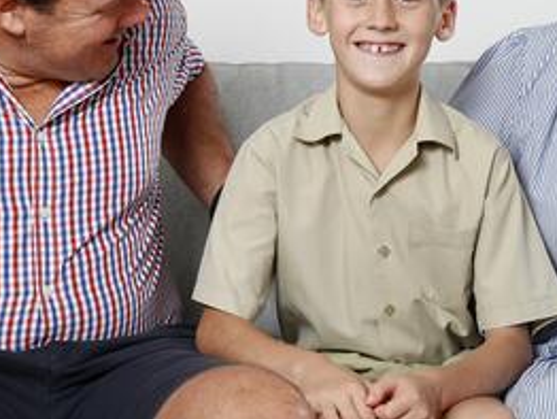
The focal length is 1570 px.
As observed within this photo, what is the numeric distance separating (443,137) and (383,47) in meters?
0.14

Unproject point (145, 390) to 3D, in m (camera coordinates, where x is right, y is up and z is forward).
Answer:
(-0.15, -0.20, 1.75)

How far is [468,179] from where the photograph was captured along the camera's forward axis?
1927 millimetres

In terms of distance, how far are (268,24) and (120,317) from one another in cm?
102

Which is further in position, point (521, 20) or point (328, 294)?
point (521, 20)

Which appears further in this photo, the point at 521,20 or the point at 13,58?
the point at 521,20

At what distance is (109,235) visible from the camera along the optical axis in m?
1.96

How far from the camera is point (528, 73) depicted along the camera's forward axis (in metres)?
2.08

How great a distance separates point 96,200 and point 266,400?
434mm

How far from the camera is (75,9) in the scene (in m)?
1.86

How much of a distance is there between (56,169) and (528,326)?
2.04 feet

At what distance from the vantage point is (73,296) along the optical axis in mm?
1918

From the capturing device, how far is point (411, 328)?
190 centimetres

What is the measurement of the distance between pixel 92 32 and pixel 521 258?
0.58 meters

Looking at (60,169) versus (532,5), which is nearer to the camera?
(60,169)

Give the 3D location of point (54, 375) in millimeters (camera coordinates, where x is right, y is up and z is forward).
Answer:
(-260, -192, 1854)

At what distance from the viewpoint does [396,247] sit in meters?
1.90

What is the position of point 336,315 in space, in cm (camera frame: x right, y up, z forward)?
(7, -13, 191)

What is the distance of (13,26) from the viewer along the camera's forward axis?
1879 millimetres

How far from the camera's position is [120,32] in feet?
6.28

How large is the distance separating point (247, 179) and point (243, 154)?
4cm
